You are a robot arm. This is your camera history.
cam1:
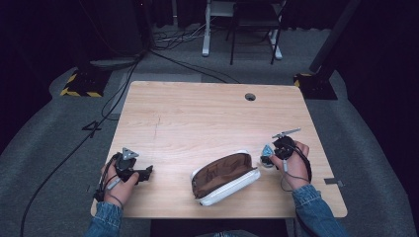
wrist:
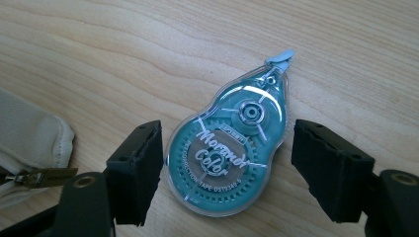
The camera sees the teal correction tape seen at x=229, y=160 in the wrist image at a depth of 10.1 centimetres.
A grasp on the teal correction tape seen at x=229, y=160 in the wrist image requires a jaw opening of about 4.4 centimetres.
